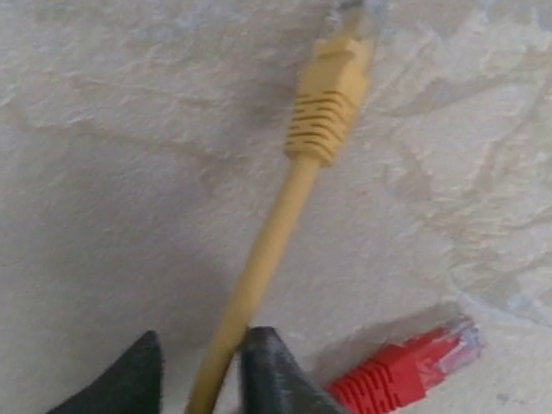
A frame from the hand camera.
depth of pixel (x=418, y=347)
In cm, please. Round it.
Around 17 centimetres
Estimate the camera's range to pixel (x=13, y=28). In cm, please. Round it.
Around 14 centimetres
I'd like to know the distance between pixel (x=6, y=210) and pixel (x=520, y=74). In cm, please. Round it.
Around 13 centimetres
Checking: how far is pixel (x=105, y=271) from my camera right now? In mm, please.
Around 147 millimetres
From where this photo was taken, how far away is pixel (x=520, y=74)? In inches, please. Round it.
Around 7 inches
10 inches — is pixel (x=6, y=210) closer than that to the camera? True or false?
True
